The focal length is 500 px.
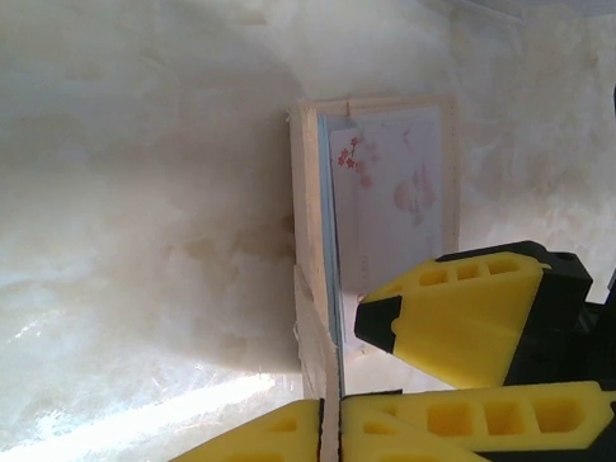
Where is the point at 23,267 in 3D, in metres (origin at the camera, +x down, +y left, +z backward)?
(0.010, 0.075, -0.133)

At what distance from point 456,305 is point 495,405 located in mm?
59

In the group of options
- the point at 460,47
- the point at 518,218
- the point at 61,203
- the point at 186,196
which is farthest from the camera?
the point at 518,218

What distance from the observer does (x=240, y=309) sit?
6.87 inches

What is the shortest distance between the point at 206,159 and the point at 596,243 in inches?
11.53

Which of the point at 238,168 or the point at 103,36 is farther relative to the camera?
the point at 238,168

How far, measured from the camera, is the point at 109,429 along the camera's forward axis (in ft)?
0.500

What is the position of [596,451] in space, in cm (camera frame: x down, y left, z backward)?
(4.2, -5.5, -9.1)

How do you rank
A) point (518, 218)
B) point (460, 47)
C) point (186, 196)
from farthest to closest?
point (518, 218)
point (460, 47)
point (186, 196)

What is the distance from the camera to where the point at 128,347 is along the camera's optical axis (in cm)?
15.3

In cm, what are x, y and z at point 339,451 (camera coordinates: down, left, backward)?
(3.1, -0.5, -7.0)

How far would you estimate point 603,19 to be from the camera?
299mm

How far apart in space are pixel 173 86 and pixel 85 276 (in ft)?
0.199

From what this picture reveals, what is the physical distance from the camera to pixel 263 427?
0.257ft

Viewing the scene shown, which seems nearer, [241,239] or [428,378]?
[241,239]

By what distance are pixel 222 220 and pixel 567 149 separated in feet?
0.748

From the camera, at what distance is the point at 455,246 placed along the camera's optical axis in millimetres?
232

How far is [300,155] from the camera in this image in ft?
0.560

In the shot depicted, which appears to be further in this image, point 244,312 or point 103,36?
point 244,312

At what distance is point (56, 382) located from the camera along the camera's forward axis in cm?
14.2

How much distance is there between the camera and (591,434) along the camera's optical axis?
3.72 inches

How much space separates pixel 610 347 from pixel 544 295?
2.4 centimetres

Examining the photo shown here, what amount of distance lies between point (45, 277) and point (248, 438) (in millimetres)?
90
